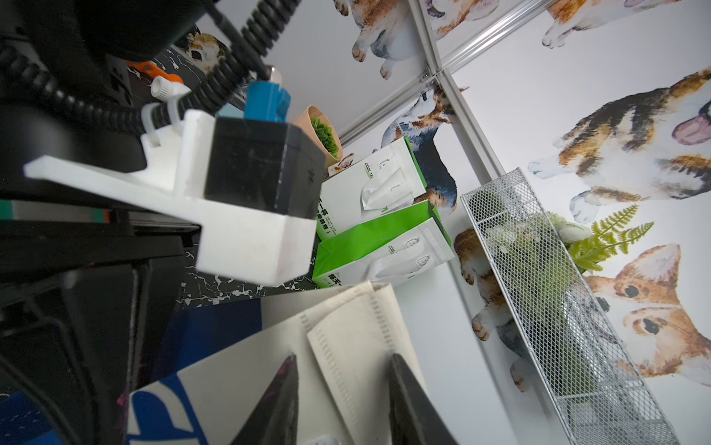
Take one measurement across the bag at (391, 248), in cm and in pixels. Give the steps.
Actual size ≈ 26.5 cm
Edges: (313, 279), (443, 229)
Size in the image = √((443 - 313)² + (279 - 229)²) = 139 px
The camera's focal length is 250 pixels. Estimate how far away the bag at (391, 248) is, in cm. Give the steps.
Depth = focal length × actual size / size in the image = 250 × 26.5 / 139 = 47.7 cm
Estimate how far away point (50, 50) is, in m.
0.081
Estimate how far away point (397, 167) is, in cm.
50.6
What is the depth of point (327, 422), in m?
0.088
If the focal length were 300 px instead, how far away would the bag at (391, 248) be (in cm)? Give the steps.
Depth = focal length × actual size / size in the image = 300 × 26.5 / 139 = 57.2 cm
